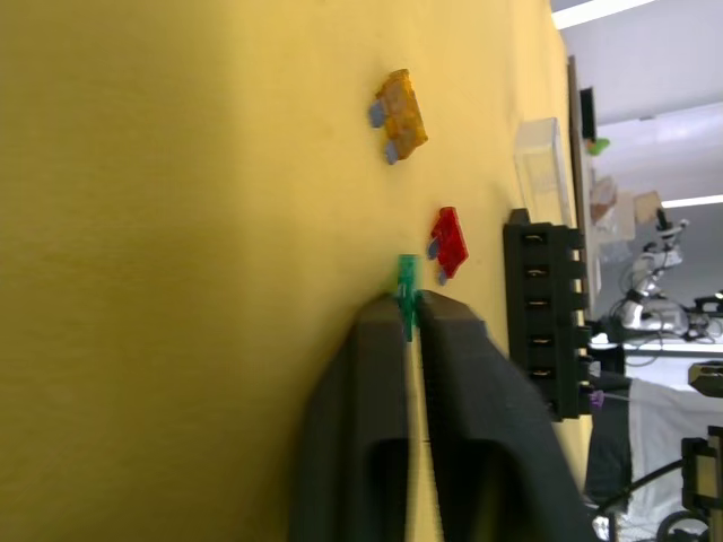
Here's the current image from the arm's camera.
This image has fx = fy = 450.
(1) closer one? the green fuse @ (406, 296) / the surface at (238, 377)
Solution: Of the green fuse @ (406, 296) and the surface at (238, 377), nearest the camera position is the surface at (238, 377).
(2) How far does the camera sit from the surface at (280, 137)?
Solution: The distance from the camera to the surface at (280, 137) is 7.6 cm.
(3) Say how much deeper the surface at (385, 110) sits than the surface at (240, 367).
Solution: Subtracting the depth of the surface at (240, 367) from that of the surface at (385, 110) gives 3.9 cm.
(4) Tell me how far into the scene the surface at (461, 243) sits, measured from the camera.
Solution: In camera coordinates, the surface at (461, 243) has a depth of 14.2 cm.
(5) Say which is more distant from the camera: the surface at (269, 495) or the surface at (385, 146).
Solution: Of the pair the surface at (269, 495) and the surface at (385, 146), the one farther out is the surface at (385, 146).
